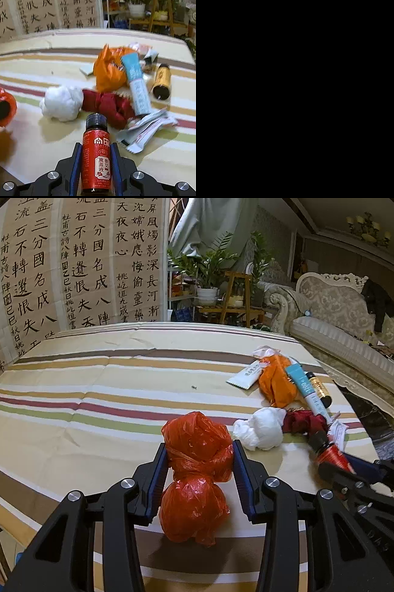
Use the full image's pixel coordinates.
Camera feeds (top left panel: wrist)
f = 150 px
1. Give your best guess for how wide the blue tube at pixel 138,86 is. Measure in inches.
0.8 in
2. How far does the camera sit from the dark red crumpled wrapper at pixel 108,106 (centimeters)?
14.3 cm
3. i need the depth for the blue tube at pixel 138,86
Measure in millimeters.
167 mm
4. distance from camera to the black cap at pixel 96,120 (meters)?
0.129 m
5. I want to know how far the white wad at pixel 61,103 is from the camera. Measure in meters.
0.152 m
